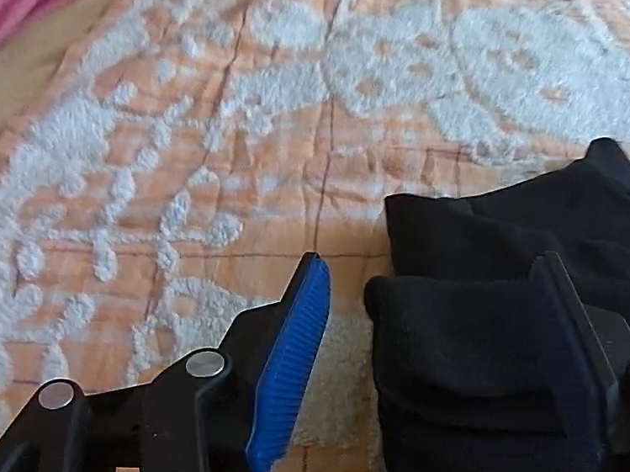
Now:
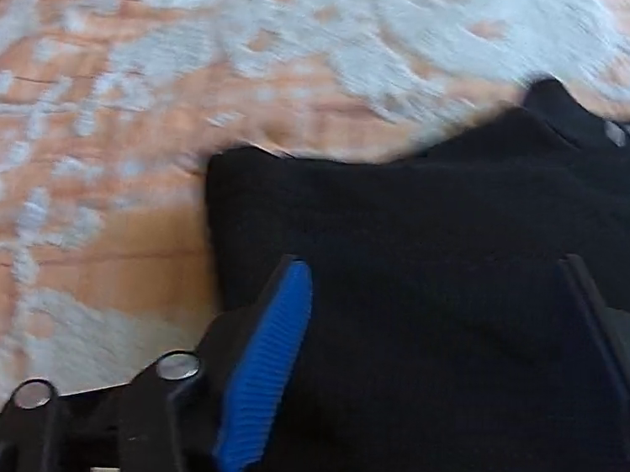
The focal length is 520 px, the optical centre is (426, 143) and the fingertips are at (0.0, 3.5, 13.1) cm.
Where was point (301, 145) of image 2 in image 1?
[414, 180]
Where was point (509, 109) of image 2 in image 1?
[574, 161]
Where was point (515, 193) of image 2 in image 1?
[584, 227]
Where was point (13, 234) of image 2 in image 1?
[155, 229]
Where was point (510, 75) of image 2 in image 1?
[574, 134]
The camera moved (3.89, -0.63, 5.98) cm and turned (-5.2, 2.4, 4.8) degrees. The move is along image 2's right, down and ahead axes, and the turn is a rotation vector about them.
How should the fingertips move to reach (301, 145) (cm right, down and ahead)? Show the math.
In image 1: (414, 180)
Lens distortion: small
Corrected for the turn = (414, 180) rotated by (5.2, -2.4, -4.8) degrees = (393, 135)
Disparity in x = 393 − 301 = 92 px
Pixels from centre = 393 − 426 = -33 px
Depth = (focal length × move right − pixels from centre × move ahead) / disparity = (520 × 3.89 − (-33) × 5.98) / 92 = (2022.8 − (-197.34)) / 92 = 2220.14 / 92 = 24.1 cm
Right of the camera = (x − centre x) × depth / focal length = (301 − 426) × 24.1 / 520 = -5.8 cm
Down from the camera = (y − centre y) × depth / focal length = (145 − 143) × 24.1 / 520 = 0.1 cm
Offset = (right, down, depth) − fingertips = (-5.8, 0.1, 24.1) − (0.0, 3.5, 13.1) = (-5.8, -3.4, 11.0) cm
If I closed now, would that point be between the fingertips? no
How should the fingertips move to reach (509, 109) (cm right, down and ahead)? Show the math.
In image 1: (574, 161)
Lens distortion: too large to triangulate
Depth by eye ≈ 24.6 cm
Right of the camera = (x − centre x) × depth / focal length = (509 − 426) × 24.6 / 520 = 3.9 cm
Down from the camera = (y − centre y) × depth / focal length = (109 − 143) × 24.6 / 520 = -1.6 cm
Offset = (right, down, depth) − fingertips = (3.9, -1.6, 24.6) − (0.0, 3.5, 13.1) = (3.9, -5.1, 11.5) cm
If I closed now, would that point be between the fingertips? no
